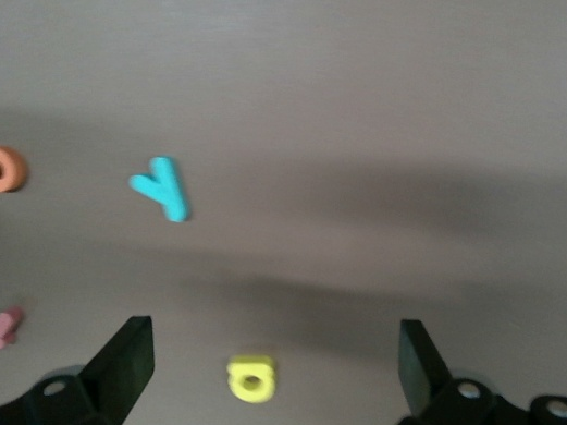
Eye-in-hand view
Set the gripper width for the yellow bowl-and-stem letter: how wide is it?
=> 2.7 cm
